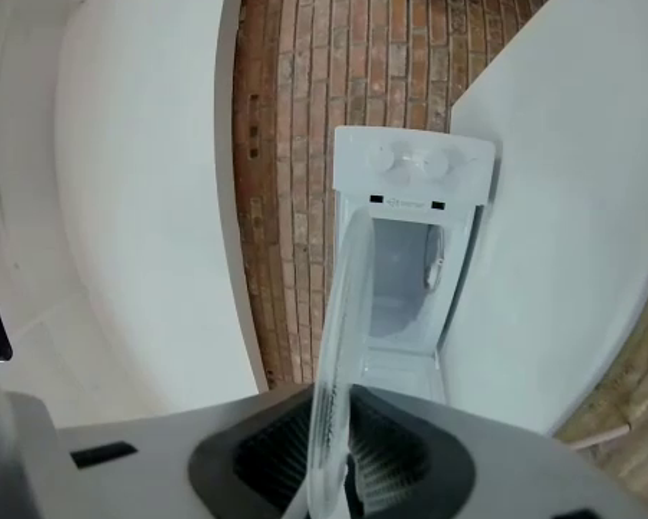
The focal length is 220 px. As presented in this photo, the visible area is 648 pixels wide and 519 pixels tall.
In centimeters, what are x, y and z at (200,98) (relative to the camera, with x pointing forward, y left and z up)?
(56.8, 39.8, 52.2)

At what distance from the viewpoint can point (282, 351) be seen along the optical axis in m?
1.05

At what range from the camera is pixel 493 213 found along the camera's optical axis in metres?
0.30

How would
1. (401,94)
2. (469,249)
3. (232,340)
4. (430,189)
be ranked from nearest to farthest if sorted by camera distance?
(430,189)
(469,249)
(401,94)
(232,340)

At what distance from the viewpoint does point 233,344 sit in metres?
0.92

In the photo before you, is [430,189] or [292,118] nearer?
[430,189]

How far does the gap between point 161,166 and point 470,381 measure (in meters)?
1.09

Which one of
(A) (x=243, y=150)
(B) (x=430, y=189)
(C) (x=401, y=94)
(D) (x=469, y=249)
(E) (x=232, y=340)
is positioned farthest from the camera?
(E) (x=232, y=340)

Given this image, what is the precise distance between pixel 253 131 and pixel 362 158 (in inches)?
22.98

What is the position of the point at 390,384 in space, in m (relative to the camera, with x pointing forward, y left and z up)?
(0.357, -0.123, -0.233)

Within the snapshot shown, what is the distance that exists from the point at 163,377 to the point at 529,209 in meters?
2.04

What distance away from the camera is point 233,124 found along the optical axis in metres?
0.71

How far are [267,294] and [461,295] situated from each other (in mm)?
758

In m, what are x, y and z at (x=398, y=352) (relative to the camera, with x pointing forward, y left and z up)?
(0.467, -0.176, -0.219)

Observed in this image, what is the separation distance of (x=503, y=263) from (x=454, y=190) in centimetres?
13.7

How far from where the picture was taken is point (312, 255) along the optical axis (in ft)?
2.66

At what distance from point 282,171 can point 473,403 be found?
31.93 inches

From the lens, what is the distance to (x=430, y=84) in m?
0.52

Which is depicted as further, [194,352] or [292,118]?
[194,352]

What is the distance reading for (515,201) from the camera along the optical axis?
243 millimetres

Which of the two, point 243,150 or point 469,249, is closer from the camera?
point 469,249

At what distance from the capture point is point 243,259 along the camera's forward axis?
900mm

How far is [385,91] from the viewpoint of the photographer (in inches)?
22.21
